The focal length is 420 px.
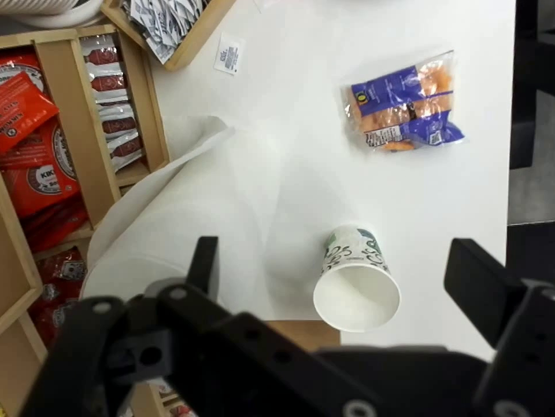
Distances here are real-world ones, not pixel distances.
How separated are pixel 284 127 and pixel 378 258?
0.18 metres

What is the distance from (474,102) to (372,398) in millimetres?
450

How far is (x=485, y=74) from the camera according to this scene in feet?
1.45

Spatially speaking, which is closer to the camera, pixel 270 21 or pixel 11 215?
pixel 11 215

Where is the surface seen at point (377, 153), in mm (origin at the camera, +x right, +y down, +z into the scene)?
(112, -62, 488)

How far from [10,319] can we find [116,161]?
25.1 cm

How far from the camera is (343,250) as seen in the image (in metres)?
0.46

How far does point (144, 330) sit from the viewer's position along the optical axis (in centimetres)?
10.8

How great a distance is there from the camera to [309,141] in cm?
49.0

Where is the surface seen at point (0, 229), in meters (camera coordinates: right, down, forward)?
(-0.176, 0.013, 0.259)

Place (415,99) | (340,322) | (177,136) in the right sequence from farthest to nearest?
(177,136)
(340,322)
(415,99)

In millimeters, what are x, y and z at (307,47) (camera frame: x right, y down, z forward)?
(31, -169, 448)

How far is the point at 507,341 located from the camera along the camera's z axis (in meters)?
0.09

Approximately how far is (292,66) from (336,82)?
4.9cm

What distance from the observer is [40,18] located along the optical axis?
399 millimetres

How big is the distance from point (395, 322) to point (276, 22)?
0.41m

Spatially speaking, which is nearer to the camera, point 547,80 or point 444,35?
point 444,35

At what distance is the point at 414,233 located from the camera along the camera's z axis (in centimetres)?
52.5

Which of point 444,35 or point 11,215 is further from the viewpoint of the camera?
point 444,35

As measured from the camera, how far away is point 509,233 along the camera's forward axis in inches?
57.11

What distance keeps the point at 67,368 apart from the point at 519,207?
154.7cm

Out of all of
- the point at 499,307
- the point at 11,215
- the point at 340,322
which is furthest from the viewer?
the point at 340,322

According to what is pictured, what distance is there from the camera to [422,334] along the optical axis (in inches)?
23.08
